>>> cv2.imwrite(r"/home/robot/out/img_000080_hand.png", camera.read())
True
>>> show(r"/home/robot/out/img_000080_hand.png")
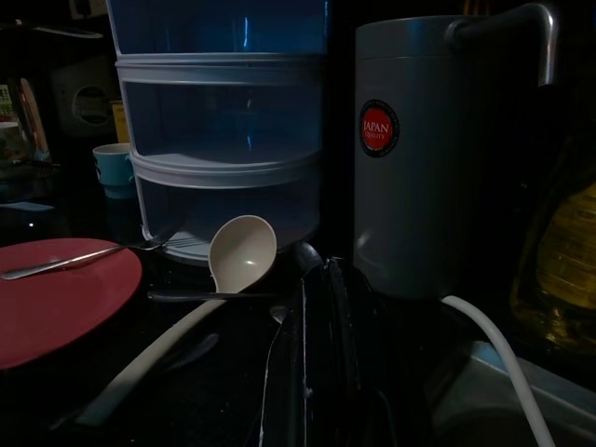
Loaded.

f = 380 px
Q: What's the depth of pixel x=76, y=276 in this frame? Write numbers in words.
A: Forty centimetres.
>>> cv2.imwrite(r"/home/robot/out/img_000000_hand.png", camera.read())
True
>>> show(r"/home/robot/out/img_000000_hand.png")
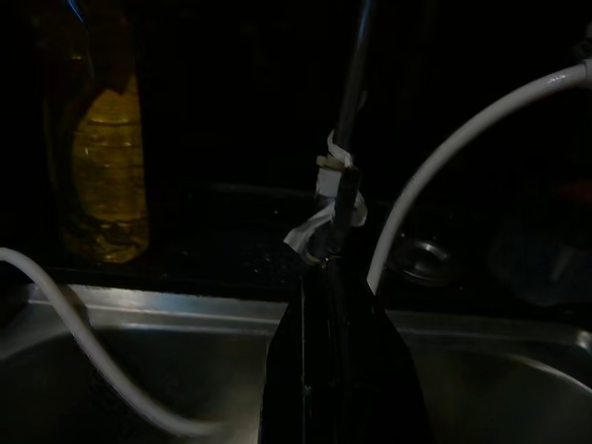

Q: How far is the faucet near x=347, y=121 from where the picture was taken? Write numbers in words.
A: Twenty-seven centimetres.
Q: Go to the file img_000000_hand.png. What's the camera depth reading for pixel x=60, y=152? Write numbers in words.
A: Twenty-seven centimetres.
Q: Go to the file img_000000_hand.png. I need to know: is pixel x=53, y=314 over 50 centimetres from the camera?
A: No.
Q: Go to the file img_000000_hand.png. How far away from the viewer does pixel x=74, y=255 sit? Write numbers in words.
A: Thirty-two centimetres.
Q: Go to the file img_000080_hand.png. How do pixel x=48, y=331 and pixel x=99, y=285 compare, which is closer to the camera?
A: Pixel x=48, y=331.
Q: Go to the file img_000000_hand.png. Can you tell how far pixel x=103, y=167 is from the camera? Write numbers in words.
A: Twenty-nine centimetres.
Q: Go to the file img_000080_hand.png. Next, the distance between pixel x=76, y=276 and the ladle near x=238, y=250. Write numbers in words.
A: Eighteen centimetres.
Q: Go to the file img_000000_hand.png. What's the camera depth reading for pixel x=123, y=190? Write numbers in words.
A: Thirty centimetres.
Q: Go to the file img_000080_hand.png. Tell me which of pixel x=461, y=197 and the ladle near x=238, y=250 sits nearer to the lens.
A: Pixel x=461, y=197.
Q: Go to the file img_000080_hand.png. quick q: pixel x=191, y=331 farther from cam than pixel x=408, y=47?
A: Yes.
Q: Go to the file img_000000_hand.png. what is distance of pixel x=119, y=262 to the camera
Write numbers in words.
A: Thirty-three centimetres.
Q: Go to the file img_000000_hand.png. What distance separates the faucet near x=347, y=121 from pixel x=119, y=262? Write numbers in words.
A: Twenty-three centimetres.
